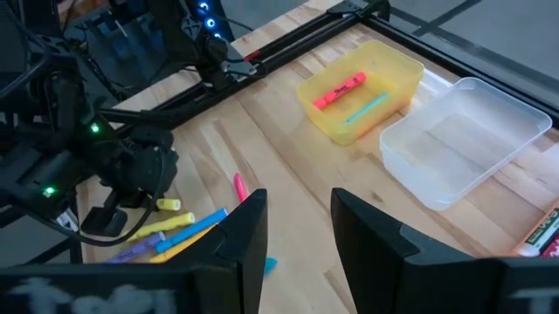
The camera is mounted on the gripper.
> If the robot visits the purple marker near (144, 245) first and then the pink marker near (238, 179), which way does it travel between them, right or left?
Right.
> If the purple marker near (144, 245) and the pink marker near (238, 179) are sorted by x with reverse=False, which ends up last, the purple marker near (144, 245) or the pink marker near (238, 179)?
The pink marker.
